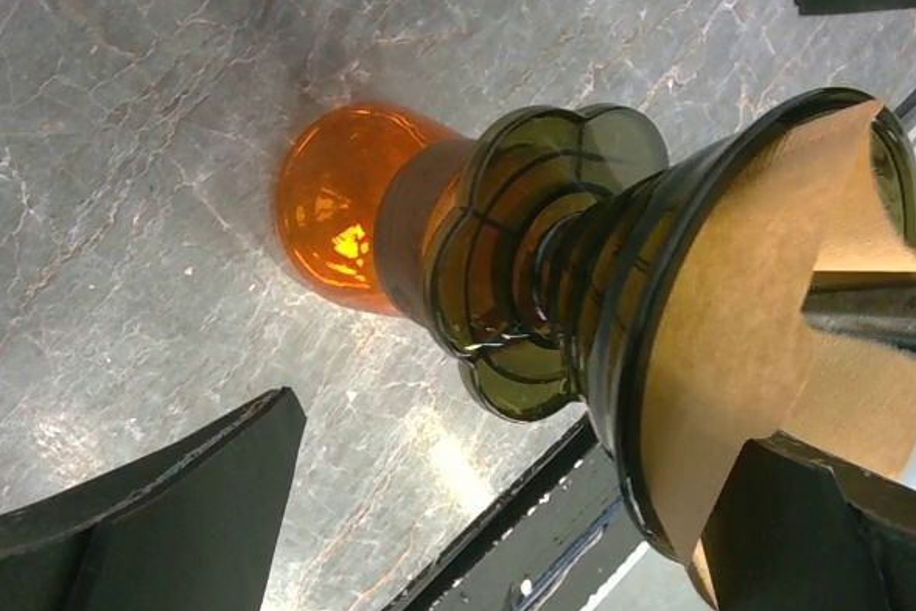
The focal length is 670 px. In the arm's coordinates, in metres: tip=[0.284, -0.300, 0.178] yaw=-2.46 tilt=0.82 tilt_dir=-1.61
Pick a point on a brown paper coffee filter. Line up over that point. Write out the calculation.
Brown paper coffee filter: pixel (753, 377)
Where the gripper would land: (487, 404)
Gap right in the image ≈ 0.015 m
Gap up in the image ≈ 0.020 m
Image right, in the arm's axes = (cos(yaw), sin(yaw)) = (cos(-2.46), sin(-2.46)) = (-0.777, -0.630)
Image up, in the arm's axes = (-sin(yaw), cos(yaw)) = (0.630, -0.777)
Move = gap right × image right + gap up × image up = 0.015 × (-0.777, -0.630) + 0.020 × (0.630, -0.777) = (0.001, -0.025) m
New position = tip + move = (0.284, -0.300) + (0.001, -0.025) = (0.285, -0.325) m
Distance to move = √(0.001² + (-0.025)²) = 0.025 m
Lined up to begin with (within 0.02 m)? 0.025 ≥ 0.02, so no
